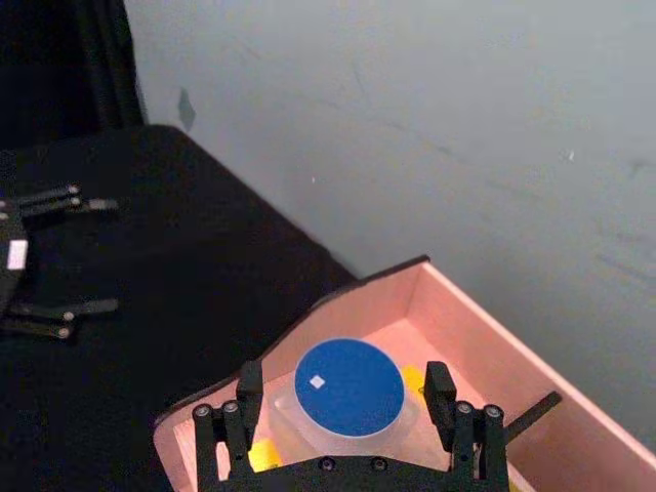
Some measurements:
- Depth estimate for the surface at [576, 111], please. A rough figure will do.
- ~23 centimetres
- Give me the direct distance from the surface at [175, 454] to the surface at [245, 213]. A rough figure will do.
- ~34 centimetres
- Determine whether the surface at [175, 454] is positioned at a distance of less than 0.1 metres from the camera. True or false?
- False
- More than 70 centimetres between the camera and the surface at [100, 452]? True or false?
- False
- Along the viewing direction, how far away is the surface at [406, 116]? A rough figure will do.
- ~33 centimetres
